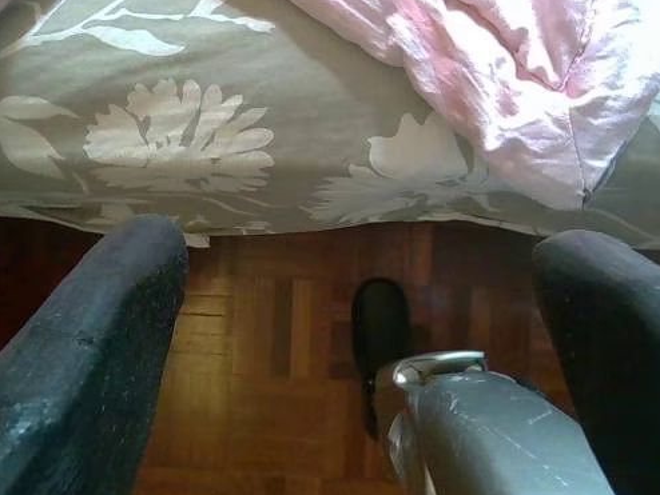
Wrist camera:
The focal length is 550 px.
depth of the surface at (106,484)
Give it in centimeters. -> Estimated at 6.6 cm.
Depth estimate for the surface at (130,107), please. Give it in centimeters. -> That's 27.9 cm.
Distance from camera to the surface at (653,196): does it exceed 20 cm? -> Yes.
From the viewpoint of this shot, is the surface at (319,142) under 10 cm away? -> No.
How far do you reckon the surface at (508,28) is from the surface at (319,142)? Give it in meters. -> About 0.108 m, straight-line.
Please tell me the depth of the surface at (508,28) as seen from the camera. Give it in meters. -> Roughly 0.238 m.
